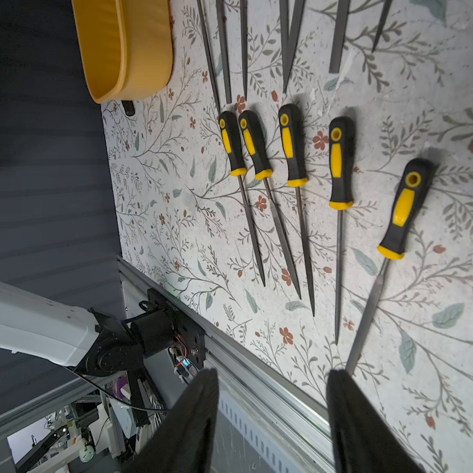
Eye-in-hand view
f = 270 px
- What distance is the blade seen at (274, 207) from the robot's fingertips, in inches? No need to be exact.
- About 7 inches from the blade seen at (274, 207).
